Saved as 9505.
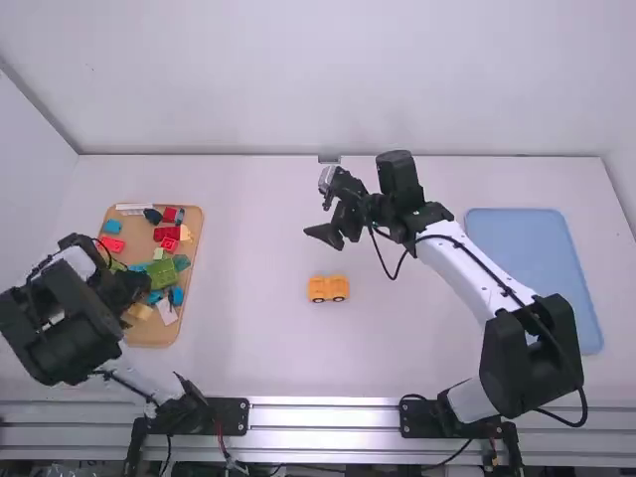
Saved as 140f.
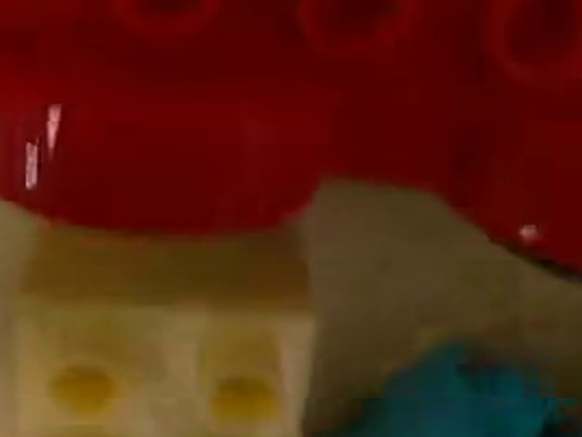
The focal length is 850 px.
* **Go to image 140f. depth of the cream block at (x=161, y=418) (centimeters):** 9
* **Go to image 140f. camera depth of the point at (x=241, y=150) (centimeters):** 6
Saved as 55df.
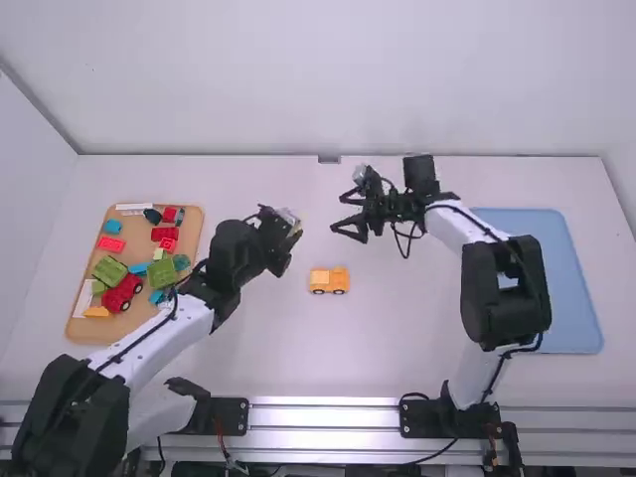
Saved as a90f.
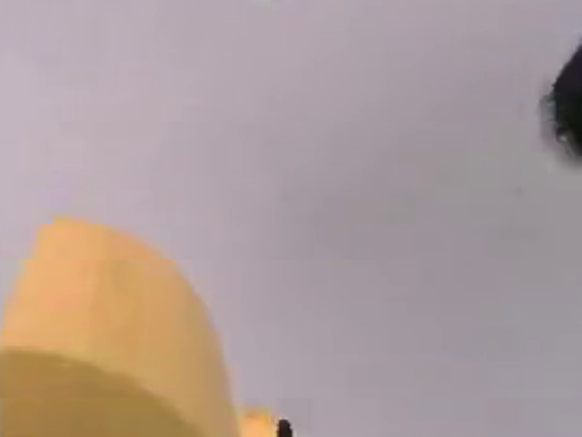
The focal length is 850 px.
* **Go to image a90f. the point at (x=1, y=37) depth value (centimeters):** 43
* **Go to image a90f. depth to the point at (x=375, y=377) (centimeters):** 32
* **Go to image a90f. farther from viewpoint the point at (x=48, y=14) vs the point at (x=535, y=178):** point at (x=48, y=14)
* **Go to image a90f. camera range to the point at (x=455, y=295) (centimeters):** 34
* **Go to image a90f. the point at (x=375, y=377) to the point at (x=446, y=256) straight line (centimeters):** 6
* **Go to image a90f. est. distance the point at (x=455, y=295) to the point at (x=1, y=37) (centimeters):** 27
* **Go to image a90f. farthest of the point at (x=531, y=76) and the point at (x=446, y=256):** point at (x=531, y=76)
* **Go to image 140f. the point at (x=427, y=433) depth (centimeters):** 11
